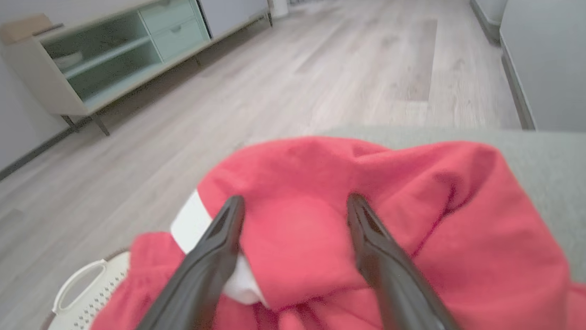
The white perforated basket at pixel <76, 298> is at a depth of 500 mm.
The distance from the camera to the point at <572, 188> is 180 mm.
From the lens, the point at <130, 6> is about 1362 mm away.
